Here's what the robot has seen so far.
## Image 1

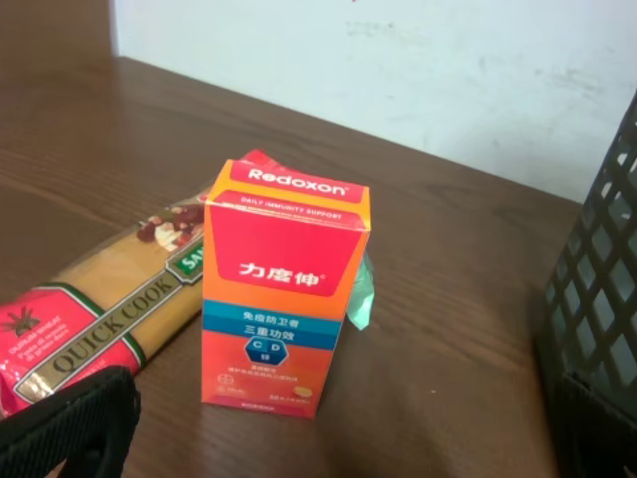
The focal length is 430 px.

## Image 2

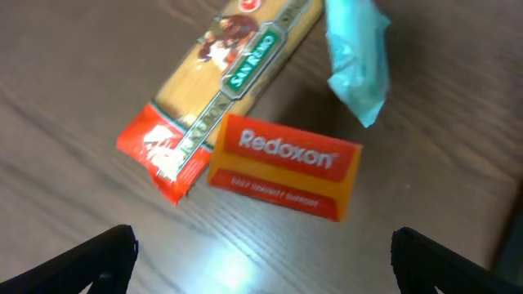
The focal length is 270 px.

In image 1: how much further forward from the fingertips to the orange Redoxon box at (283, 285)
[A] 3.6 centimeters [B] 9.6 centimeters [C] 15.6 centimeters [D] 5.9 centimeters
[B] 9.6 centimeters
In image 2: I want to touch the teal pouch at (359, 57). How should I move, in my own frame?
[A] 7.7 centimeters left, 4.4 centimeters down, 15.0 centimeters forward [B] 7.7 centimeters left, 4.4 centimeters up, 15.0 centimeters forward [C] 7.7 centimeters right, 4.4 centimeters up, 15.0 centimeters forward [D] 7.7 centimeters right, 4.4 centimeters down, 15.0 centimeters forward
[C] 7.7 centimeters right, 4.4 centimeters up, 15.0 centimeters forward
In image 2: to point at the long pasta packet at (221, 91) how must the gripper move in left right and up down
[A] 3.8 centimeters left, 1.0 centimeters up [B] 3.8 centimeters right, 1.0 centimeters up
[A] 3.8 centimeters left, 1.0 centimeters up
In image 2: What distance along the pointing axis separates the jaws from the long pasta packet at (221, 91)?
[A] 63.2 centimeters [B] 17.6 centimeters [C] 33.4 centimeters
[B] 17.6 centimeters
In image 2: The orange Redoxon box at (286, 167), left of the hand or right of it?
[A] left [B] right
[B] right
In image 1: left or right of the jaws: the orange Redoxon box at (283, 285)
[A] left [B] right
[A] left
